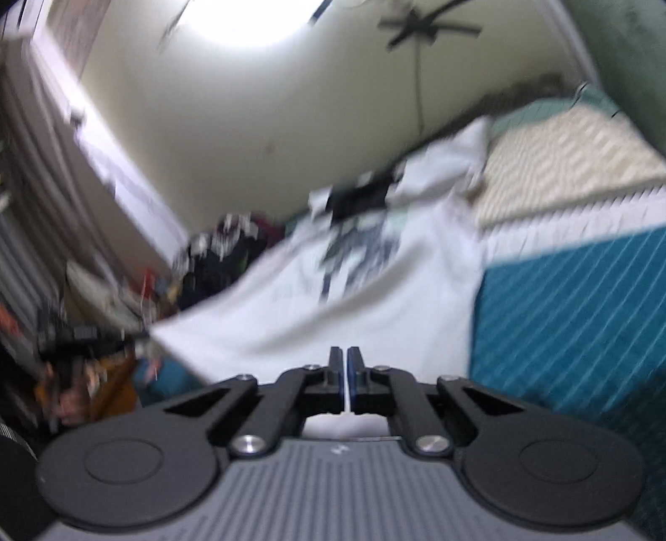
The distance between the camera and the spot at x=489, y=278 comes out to 20.3 cm.
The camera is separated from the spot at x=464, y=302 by 20.1 cm.
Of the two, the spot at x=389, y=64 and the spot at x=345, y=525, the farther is the spot at x=389, y=64.
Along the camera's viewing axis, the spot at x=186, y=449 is 4.9 cm out.
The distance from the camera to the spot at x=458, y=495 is 3.8 cm.
